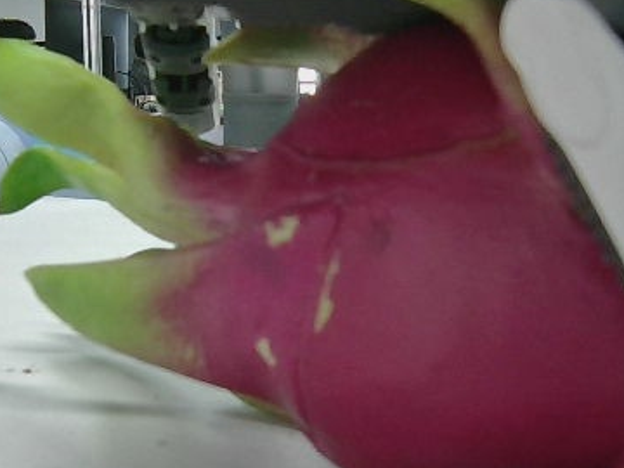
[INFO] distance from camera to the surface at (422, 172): 10.8 centimetres.
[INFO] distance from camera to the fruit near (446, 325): 10.7 centimetres.
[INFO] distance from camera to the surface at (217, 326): 14.2 centimetres.
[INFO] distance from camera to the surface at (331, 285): 11.9 centimetres.
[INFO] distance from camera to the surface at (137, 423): 20.0 centimetres.
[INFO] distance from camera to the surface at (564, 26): 7.5 centimetres.
